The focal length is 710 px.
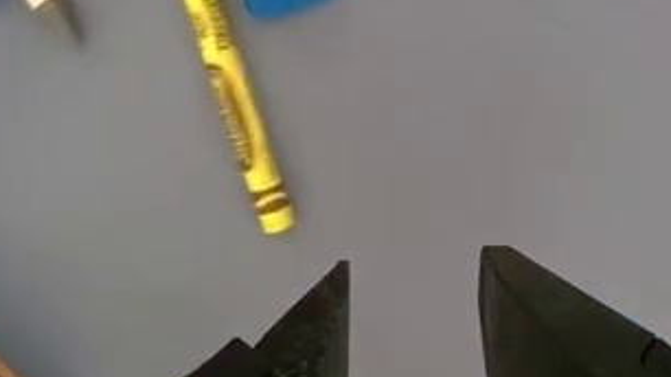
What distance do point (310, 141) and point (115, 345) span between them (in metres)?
0.082

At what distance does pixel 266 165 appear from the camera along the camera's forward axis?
184 millimetres

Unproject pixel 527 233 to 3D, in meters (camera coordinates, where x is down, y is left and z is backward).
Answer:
(0.012, -0.052, -0.196)

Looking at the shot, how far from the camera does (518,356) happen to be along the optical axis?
8.4cm

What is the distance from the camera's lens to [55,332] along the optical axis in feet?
0.671

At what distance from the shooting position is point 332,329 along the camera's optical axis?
0.080 m

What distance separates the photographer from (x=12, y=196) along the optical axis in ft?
0.635

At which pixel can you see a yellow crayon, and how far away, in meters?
[226,90], 0.178 meters

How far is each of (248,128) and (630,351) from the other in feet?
0.412

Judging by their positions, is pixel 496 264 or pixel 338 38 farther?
pixel 338 38

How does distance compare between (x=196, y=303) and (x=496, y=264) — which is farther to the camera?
(x=196, y=303)

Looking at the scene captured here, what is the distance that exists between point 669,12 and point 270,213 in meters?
0.115

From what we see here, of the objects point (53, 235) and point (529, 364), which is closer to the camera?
point (529, 364)

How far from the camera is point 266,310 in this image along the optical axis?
0.662 feet

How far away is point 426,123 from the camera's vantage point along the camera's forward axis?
7.37 inches

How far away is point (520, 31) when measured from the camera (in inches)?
7.10

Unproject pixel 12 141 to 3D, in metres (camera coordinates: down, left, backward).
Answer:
(-0.013, 0.087, -0.189)

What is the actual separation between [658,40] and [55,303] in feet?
0.586
